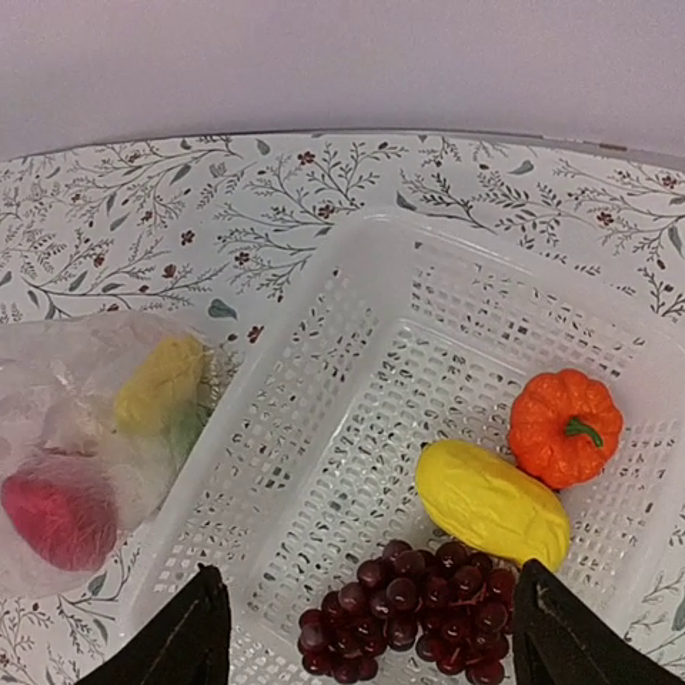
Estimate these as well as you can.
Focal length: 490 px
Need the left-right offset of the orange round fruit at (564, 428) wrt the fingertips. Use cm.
Roughly 12.7cm to the right for the orange round fruit at (564, 428).
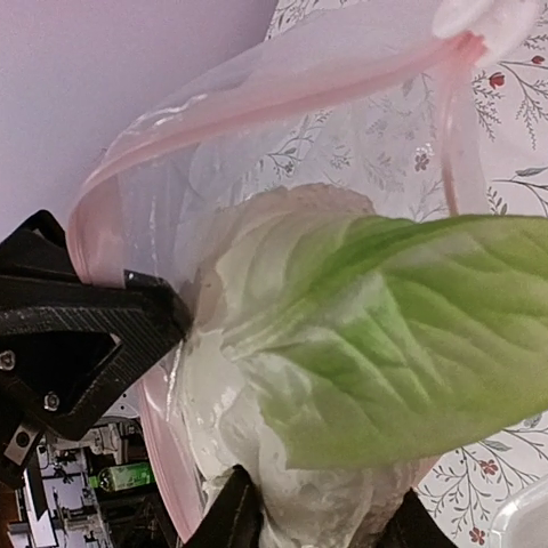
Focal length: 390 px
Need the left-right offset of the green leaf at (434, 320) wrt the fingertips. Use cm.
Roughly 2.0cm to the right for the green leaf at (434, 320).
